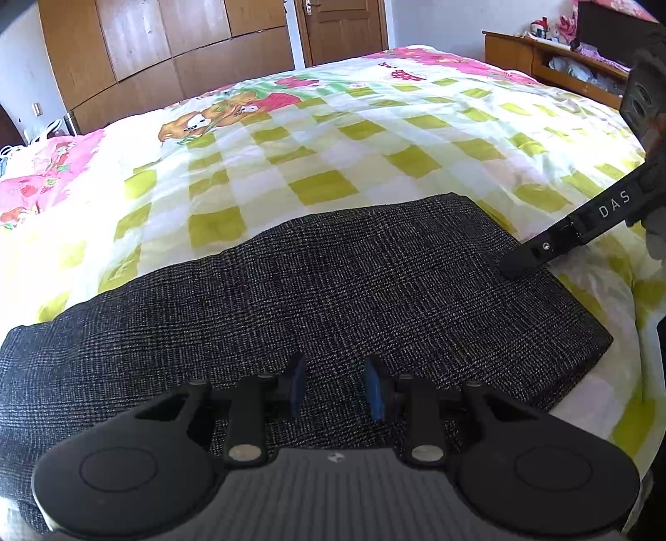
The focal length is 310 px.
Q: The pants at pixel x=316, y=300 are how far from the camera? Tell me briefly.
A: 188 mm or so.
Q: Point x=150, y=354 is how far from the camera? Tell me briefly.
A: 162 mm or so.
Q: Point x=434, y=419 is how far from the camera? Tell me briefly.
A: 73 mm or so.
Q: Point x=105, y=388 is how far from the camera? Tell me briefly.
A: 144 mm or so.
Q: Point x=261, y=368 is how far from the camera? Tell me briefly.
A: 161 mm or so.
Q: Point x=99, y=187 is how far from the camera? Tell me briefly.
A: 400 mm or so.
